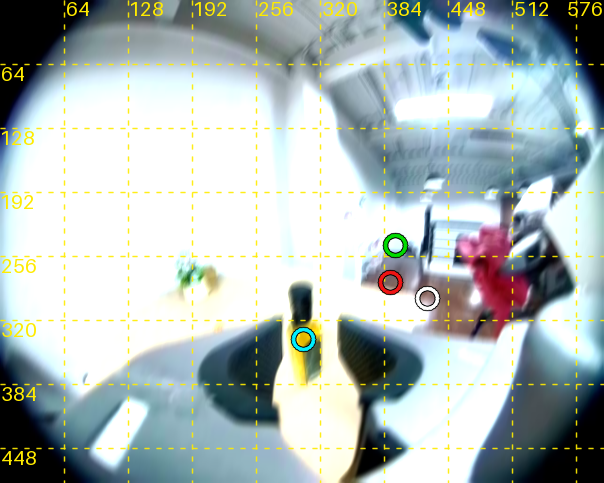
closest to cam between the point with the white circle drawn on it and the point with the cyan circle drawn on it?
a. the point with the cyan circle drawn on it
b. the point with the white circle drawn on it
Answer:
a.
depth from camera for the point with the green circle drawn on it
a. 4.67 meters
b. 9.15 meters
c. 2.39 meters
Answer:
a.
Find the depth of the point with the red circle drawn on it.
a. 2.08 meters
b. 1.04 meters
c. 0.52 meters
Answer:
a.
